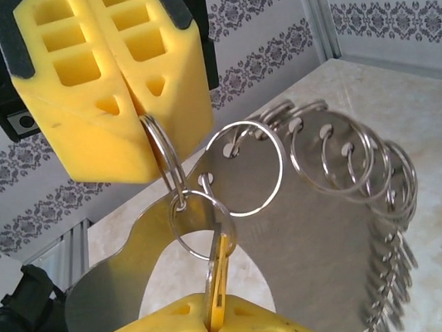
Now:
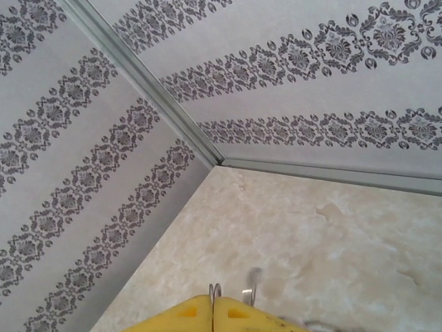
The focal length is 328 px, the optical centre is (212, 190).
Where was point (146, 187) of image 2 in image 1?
[257, 59]
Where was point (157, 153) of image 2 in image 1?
[279, 26]
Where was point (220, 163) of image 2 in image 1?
[336, 57]
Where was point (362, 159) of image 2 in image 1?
out of view
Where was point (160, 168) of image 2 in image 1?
[276, 43]
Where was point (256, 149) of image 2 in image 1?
[386, 47]
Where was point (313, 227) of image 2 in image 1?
[434, 121]
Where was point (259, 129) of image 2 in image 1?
[406, 17]
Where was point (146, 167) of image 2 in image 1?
[264, 37]
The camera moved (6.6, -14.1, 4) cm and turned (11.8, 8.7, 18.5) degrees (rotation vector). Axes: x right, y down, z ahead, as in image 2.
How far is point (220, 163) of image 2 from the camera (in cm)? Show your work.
Same point in image 1: (336, 57)
Lens distortion: small
Corrected for the turn = (336, 57) rotated by (-11.8, -8.7, -18.5) degrees = (243, 112)
Shift in y = 112 - 163 = -51 px
Pixels from centre = 112 - 190 = -78 px
Depth = (focal length * move down - pixels from centre * move ahead) / shift = (328 * (-14.1) - (-78) * 4) / (-51) = (-4624.8 - (-312)) / (-51) = -4312.8 / (-51) = 84.6 cm
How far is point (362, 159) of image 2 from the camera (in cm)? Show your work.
Same point in image 1: out of view, so can't triangulate
Depth by eye ~ 51.2 cm
